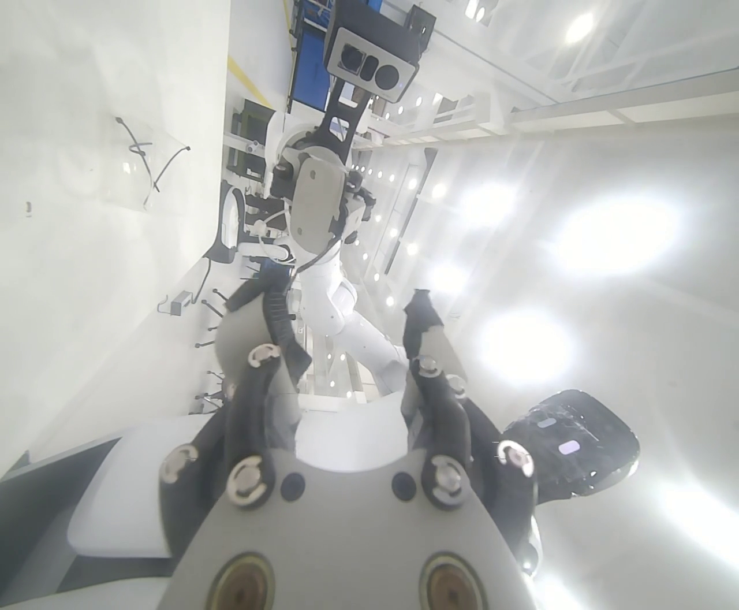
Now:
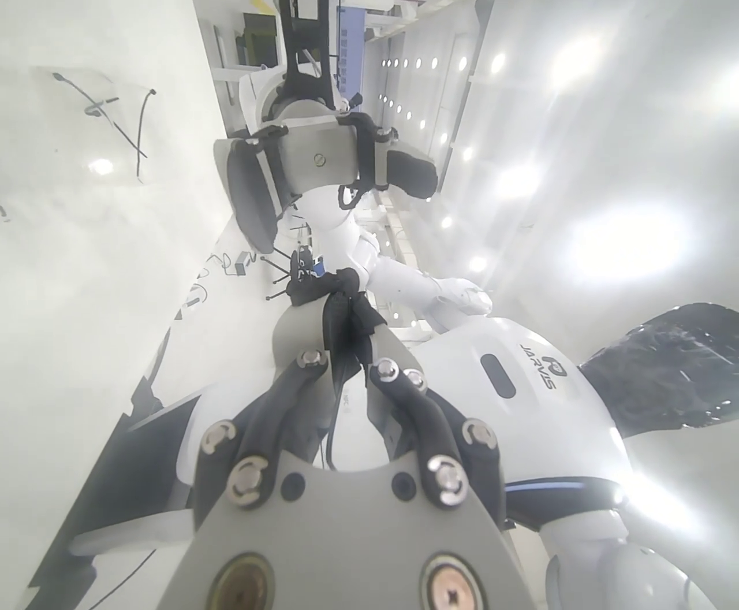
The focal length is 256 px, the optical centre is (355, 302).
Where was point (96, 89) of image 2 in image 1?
[141, 133]
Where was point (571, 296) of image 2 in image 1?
[488, 382]
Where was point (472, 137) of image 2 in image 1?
[416, 238]
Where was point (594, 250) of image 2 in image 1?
[504, 345]
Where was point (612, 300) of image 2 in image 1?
[519, 390]
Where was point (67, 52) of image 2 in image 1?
[131, 104]
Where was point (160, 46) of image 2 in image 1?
[194, 114]
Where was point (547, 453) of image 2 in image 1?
hidden
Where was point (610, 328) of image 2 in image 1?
[518, 416]
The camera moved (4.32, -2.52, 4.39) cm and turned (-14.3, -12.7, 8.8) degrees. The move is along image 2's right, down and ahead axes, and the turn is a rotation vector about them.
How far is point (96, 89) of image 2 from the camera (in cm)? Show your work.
Same point in image 1: (141, 133)
Lens distortion: small
Without the rotation = (141, 133) rotated by (14.3, 12.7, -8.8) degrees = (168, 98)
Shift in x = 168 − 96 = 72 px
Pixels from centre = 168 − 355 = -187 px
Depth = (focal length × move right − pixels from centre × move ahead) / shift = (256 × 4.32 − (-187) × 4.39) / 72 = (1105.92 − (-820.93)) / 72 = 1926.85 / 72 = 26.8 cm
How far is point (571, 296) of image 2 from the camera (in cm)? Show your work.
Same point in image 1: (488, 382)
Lens distortion: small
Without the rotation = (488, 382) rotated by (14.3, 12.7, -8.8) degrees = (571, 295)
Shift in y = 295 − 296 = -1 px, too small to triangulate
Depth by eye ≈ 355.2 cm
